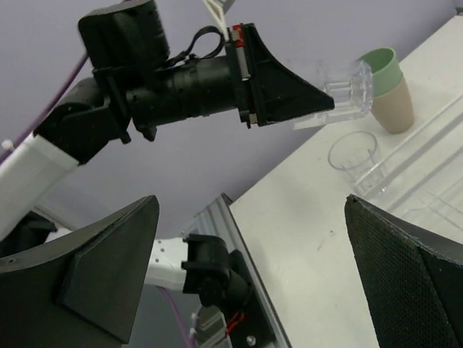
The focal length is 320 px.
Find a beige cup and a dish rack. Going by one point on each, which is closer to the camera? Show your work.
Beige cup: at (392, 109), depth ≈ 55.5 cm
Dish rack: at (443, 182), depth ≈ 48.4 cm
Comparison: 48.4 < 55.5
Closer to the camera: dish rack
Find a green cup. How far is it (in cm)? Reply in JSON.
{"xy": [381, 59], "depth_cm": 54.9}
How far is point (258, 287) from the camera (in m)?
0.545
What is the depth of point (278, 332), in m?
0.475
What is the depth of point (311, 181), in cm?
65.5
